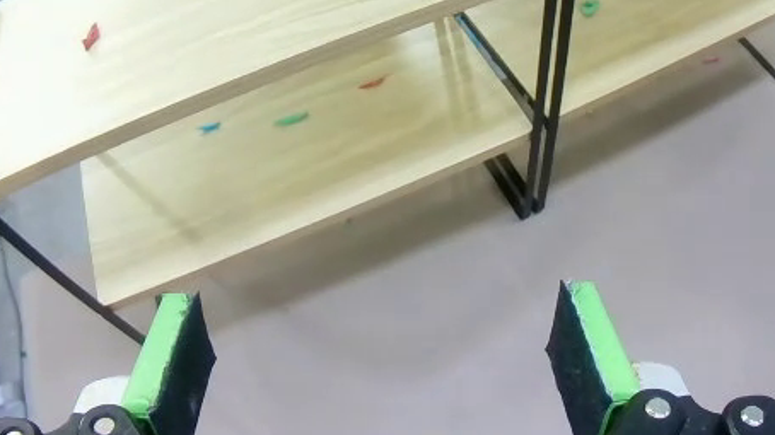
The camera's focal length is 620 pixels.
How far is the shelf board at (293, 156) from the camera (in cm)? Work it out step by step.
Physical size ≈ 39.0 cm
Edges: (91, 237), (494, 76)
Apparent size = √((494 - 91)² + (237 - 76)²) = 434 px
Depth = focal length · physical size / apparent size = 620 · 39.0 / 434 = 55.7 cm
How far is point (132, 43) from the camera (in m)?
0.376
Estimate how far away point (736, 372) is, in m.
0.504
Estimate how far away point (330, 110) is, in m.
0.557
